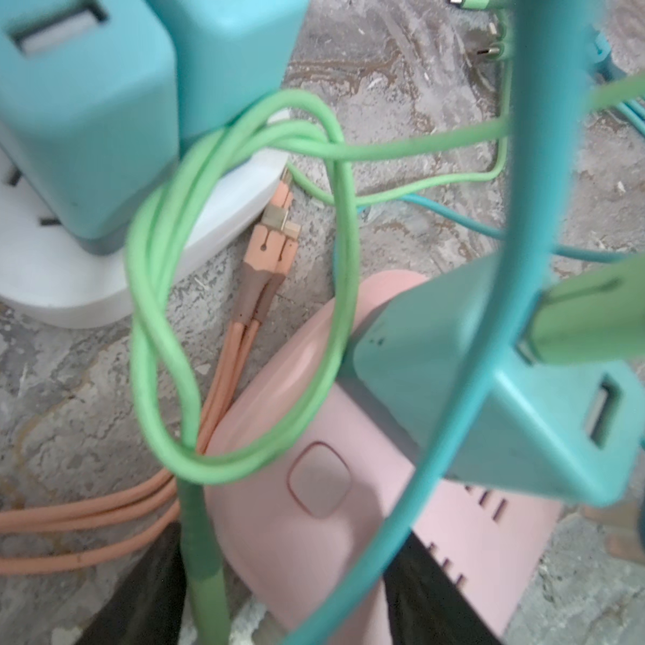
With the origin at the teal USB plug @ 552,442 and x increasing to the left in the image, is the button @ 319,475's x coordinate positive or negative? positive
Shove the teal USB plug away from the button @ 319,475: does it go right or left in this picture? right
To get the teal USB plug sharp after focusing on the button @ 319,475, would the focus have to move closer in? yes
